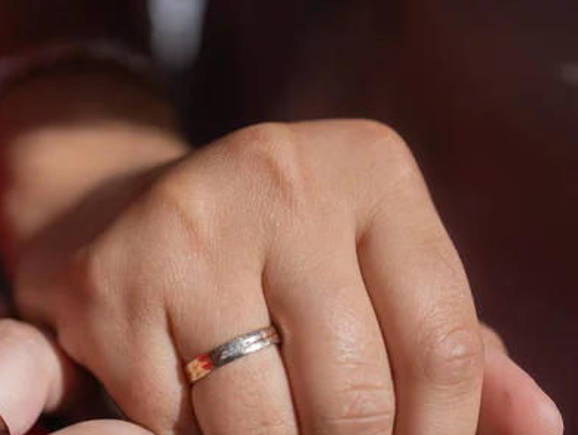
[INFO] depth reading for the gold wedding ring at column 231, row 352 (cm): 23.2
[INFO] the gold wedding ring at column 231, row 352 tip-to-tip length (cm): 1.9
